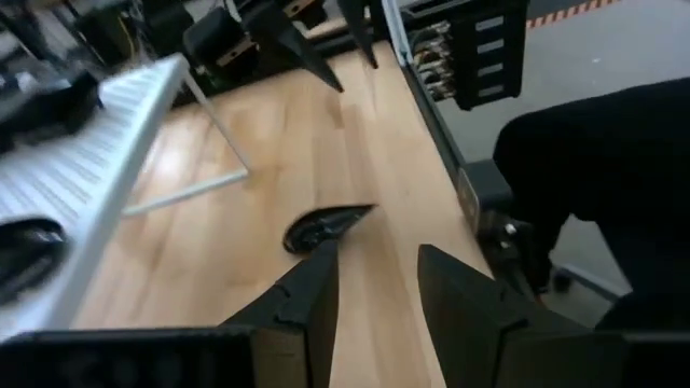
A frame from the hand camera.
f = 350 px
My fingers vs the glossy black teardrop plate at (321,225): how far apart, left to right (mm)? left by 35 millimeters
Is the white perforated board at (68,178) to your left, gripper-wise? yes
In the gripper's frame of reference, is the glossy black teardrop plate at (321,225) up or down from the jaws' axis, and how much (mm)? down by 81 millimeters
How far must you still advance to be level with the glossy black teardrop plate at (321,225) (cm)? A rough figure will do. 20 centimeters
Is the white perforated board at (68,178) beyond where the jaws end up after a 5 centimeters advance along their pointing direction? yes
